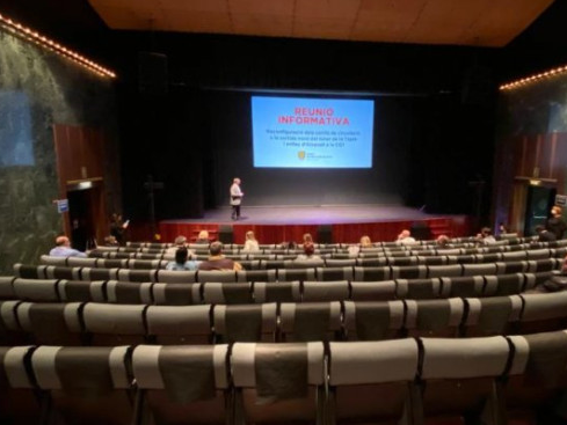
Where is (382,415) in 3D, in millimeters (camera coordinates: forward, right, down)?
(1988, 519, 1059)

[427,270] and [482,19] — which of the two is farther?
[482,19]

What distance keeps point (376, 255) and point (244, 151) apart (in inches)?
300

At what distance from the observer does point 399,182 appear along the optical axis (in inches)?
502

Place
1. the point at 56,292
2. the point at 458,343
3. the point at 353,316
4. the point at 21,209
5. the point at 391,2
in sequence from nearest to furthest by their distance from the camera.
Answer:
the point at 458,343 < the point at 353,316 < the point at 56,292 < the point at 21,209 < the point at 391,2

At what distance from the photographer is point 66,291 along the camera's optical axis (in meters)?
3.38

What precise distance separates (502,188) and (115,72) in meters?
10.6

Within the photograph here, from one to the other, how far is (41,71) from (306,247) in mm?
5581

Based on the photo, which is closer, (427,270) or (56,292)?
(56,292)

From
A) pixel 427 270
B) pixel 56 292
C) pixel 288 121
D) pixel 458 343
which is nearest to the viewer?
pixel 458 343

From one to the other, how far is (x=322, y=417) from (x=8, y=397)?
5.57ft

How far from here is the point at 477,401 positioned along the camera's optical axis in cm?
195

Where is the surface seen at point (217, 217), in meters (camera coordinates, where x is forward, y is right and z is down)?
(10.90, -1.76, 0.13)

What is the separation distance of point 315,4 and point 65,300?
7238mm

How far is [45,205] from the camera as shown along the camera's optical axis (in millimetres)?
7229

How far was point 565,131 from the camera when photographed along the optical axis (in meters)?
7.95

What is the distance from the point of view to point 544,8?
8.09 metres

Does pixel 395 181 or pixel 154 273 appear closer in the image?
pixel 154 273

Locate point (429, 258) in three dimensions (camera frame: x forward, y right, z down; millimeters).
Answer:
(4883, 1905, 603)

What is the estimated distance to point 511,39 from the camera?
947cm

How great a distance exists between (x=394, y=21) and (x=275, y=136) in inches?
173

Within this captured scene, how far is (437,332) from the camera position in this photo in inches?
106

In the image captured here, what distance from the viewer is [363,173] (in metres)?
12.6
